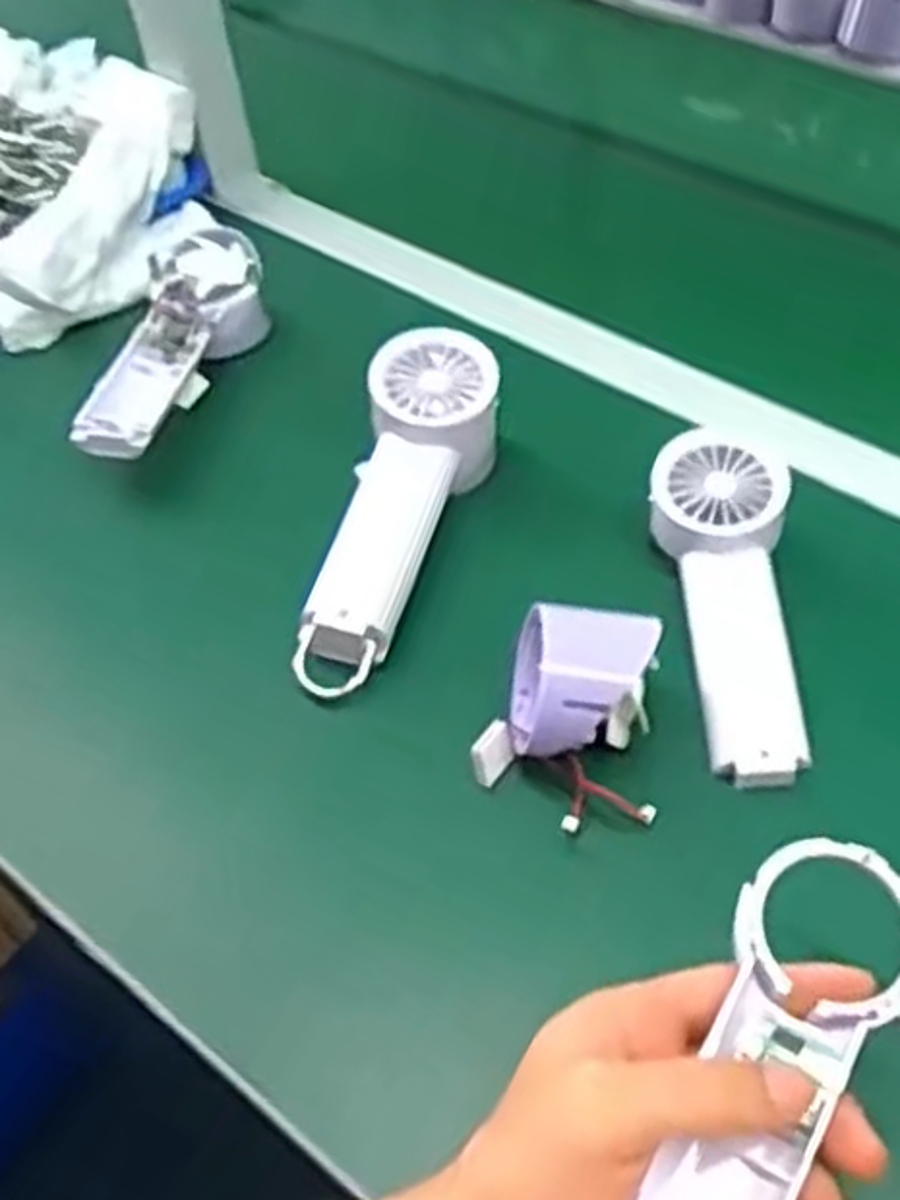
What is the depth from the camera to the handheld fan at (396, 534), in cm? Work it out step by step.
Edge pixels: (443, 326), (340, 702)
Physical span parallel to the image plane ≈ 19.0 cm
Span in the image = √((443 − 340)² + (702 − 326)²) = 390 px
Focal length ≈ 1220 px
Distance = focal length × physical span ÷ span in the image = 1220 × 19.0 ÷ 390 = 59.4 cm
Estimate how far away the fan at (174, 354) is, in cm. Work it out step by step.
Edge pixels: (239, 230), (120, 462)
Physical span parallel to the image plane ≈ 14.6 cm
Span in the image = √((239 − 120)² + (462 − 230)²) = 261 px
Distance = focal length × physical span ÷ span in the image = 1220 × 14.6 ÷ 261 = 68.2 cm
